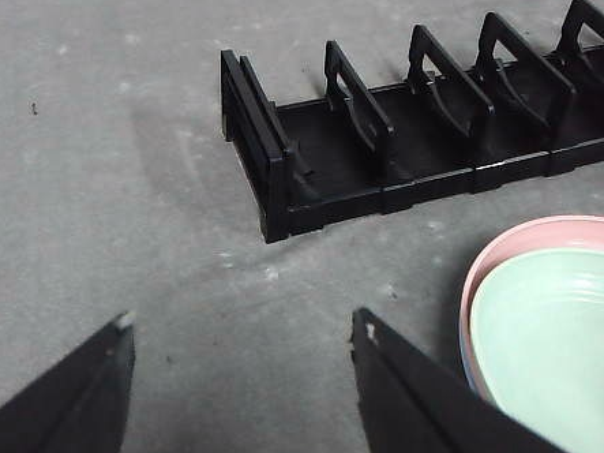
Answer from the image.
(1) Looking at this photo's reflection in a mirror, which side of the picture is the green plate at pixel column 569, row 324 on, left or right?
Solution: Left
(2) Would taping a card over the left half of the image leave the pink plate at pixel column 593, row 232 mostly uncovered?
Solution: Yes
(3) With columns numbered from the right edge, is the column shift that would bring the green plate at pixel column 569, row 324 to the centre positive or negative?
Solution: Positive
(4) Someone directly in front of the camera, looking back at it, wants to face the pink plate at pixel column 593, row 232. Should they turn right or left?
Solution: Left
